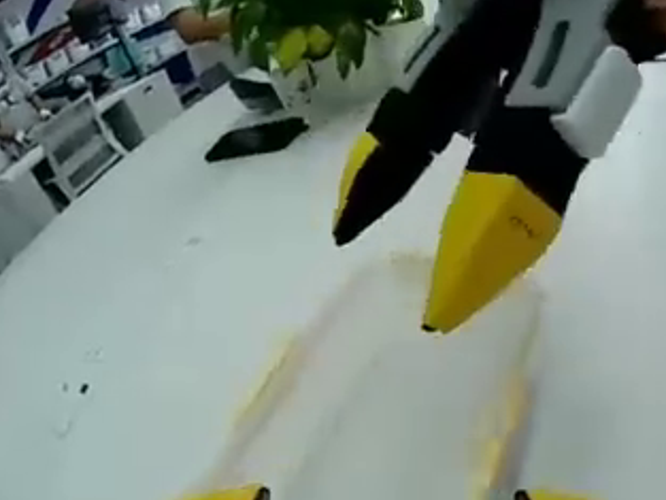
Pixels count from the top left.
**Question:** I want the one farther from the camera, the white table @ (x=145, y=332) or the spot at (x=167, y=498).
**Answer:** white table @ (x=145, y=332)

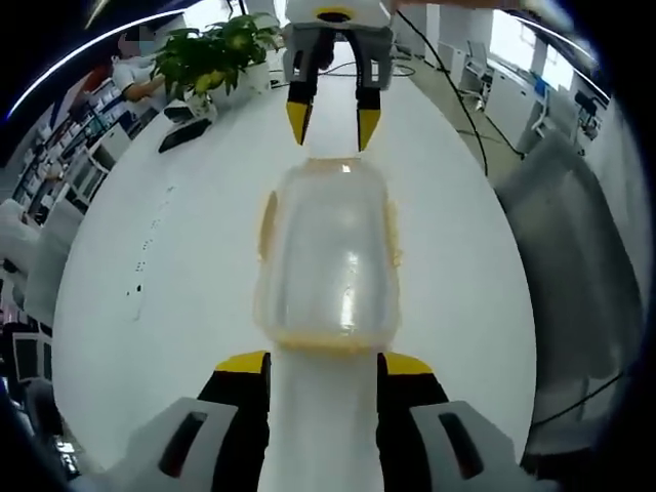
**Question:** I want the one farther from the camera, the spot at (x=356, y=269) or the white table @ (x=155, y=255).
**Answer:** white table @ (x=155, y=255)

